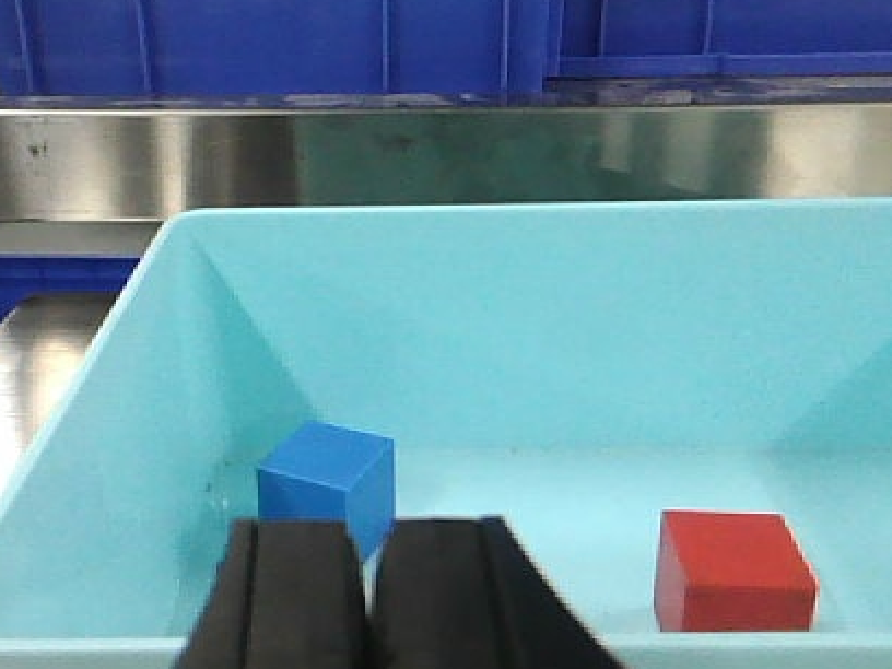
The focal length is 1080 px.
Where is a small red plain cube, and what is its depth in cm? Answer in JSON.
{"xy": [735, 567], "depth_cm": 29.6}
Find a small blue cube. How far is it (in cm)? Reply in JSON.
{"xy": [326, 490], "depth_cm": 34.0}
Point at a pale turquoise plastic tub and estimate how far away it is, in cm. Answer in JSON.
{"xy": [584, 324], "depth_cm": 40.6}
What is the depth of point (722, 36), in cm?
64.4
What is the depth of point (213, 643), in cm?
9.1
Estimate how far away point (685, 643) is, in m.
0.185
